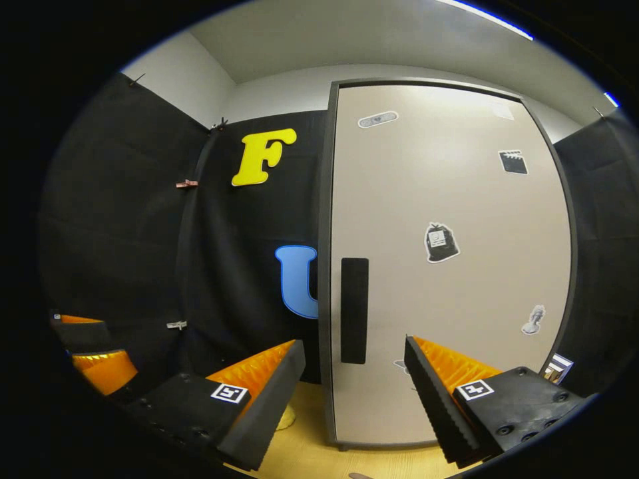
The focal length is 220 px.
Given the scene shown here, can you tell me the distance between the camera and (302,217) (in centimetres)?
74.5

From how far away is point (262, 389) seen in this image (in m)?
0.07

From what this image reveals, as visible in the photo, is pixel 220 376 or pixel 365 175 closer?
pixel 220 376

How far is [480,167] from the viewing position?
0.637 ft

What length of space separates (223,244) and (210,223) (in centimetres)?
12.3

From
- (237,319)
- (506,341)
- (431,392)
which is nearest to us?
(431,392)

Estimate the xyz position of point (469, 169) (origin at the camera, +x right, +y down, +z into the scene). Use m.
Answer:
(0.179, -0.101, 0.200)

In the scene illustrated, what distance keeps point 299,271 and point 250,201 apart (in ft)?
1.20

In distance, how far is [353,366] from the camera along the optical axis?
0.706 ft

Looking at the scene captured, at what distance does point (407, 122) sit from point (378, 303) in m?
0.27

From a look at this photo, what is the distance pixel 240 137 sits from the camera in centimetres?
88.5

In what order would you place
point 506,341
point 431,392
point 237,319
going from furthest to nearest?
point 237,319 > point 506,341 > point 431,392

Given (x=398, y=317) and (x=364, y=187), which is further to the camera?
(x=364, y=187)

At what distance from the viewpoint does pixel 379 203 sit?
0.24 meters

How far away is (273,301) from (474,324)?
646 mm

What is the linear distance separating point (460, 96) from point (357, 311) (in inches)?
15.53

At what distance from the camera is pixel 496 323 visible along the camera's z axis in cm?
16.5

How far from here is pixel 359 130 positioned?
260mm

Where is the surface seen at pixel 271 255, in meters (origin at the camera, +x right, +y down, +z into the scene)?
(-0.173, 0.062, 0.743)

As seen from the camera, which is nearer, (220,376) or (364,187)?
(220,376)

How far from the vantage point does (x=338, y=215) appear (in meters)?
0.25

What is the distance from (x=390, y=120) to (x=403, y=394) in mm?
425

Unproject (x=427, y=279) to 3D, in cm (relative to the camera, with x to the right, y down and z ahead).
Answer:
(11.6, 4.9, 20.6)
